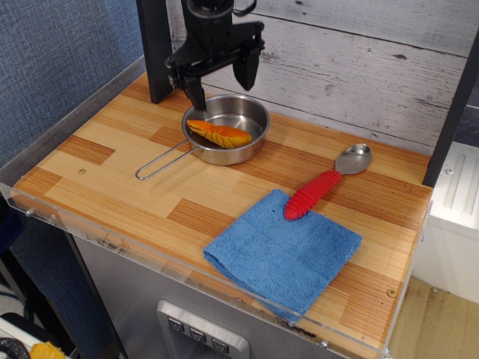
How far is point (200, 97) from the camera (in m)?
0.448
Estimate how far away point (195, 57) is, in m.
0.416
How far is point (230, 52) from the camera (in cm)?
44.3
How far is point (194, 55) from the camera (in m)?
0.417
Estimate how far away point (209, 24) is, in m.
0.388
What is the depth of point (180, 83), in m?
0.432
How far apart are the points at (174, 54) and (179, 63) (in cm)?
1.3
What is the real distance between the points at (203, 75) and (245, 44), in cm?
5.1
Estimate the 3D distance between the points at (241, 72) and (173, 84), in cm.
8.1
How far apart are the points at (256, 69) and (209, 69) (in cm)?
5.0
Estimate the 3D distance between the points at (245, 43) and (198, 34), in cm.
5.2
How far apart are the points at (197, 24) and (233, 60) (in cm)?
6.1
